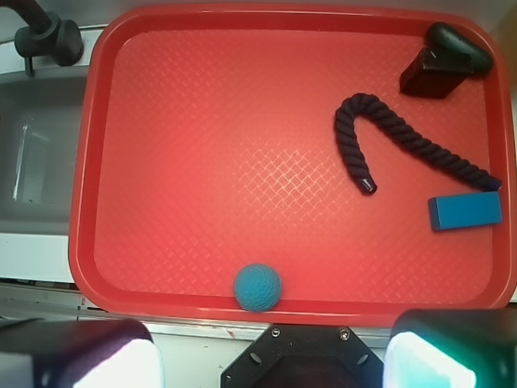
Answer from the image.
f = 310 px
Measured from the camera, the farther of the black box and the grey sink is the grey sink.
Edge to edge, the blue ball spans 4cm.
